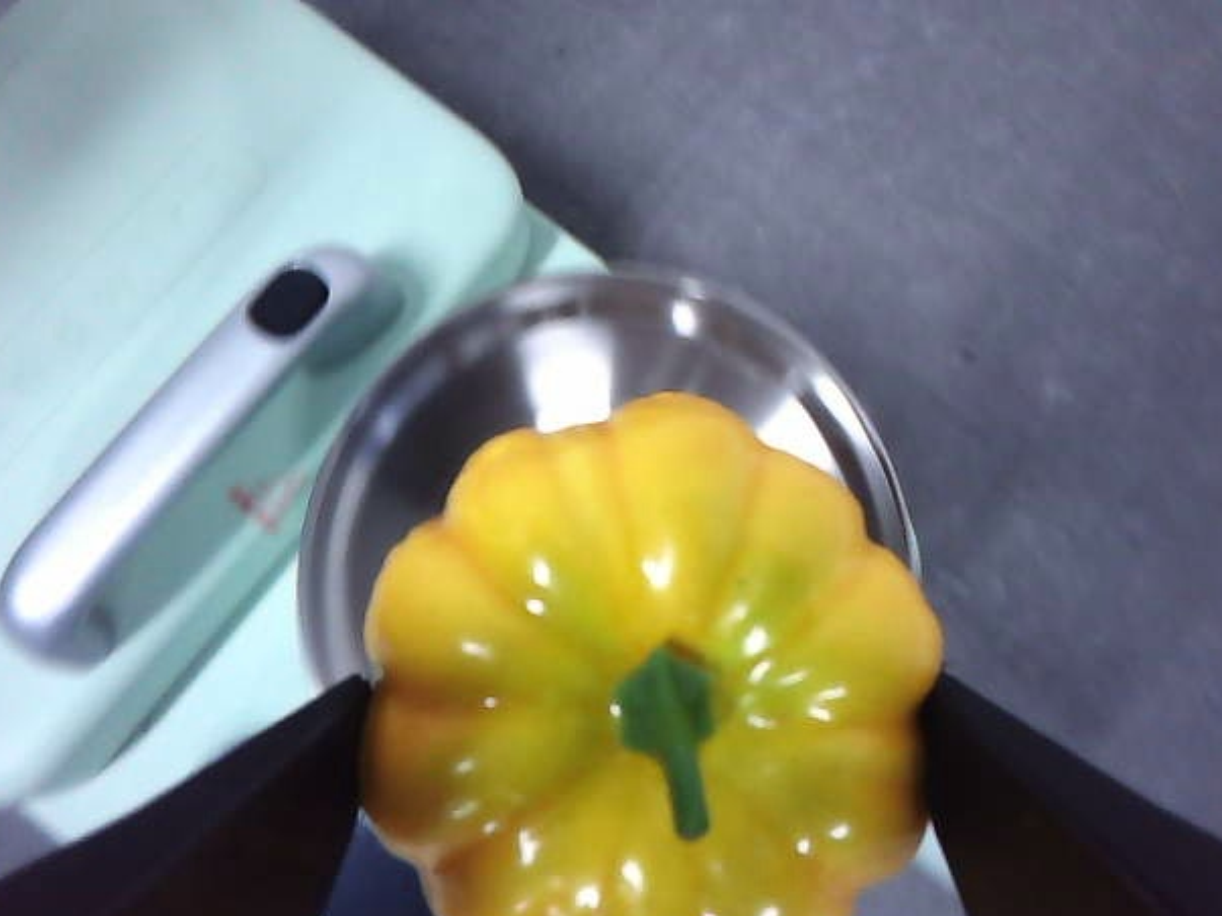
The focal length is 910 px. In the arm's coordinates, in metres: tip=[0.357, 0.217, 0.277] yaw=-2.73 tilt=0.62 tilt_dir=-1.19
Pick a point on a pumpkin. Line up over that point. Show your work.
Pumpkin: pixel (653, 677)
Spot straight below the gripper: (647, 702)
Error right in the picture: about -0.001 m
Error up in the picture: about 0.002 m
Picture right, in the arm's axes = (cos(yaw), sin(yaw)) = (cos(-2.73), sin(-2.73)) = (-0.916, -0.400)
Picture up, in the arm's axes = (-sin(yaw), cos(yaw)) = (0.400, -0.916)
Move = error right * picture right + error up * picture up = -0.001 * (-0.916, -0.400) + 0.002 * (0.400, -0.916) = (0.002, -0.001) m
Goal = tip + move = (0.357, 0.217) + (0.002, -0.001) = (0.359, 0.216) m
Distance to move = sqrt(0.002^2 + (-0.001)^2) = 0.002 m
Lined up to begin with (within 0.02 m)? 0.002 < 0.02, so yes
